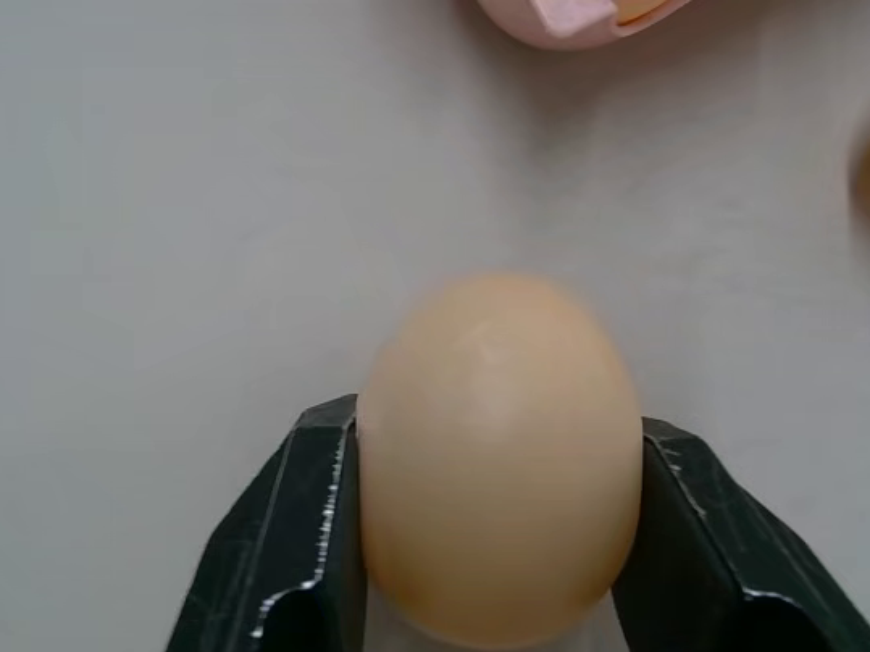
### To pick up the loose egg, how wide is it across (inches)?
Approximately 1.3 inches

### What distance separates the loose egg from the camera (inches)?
Approximately 2.7 inches

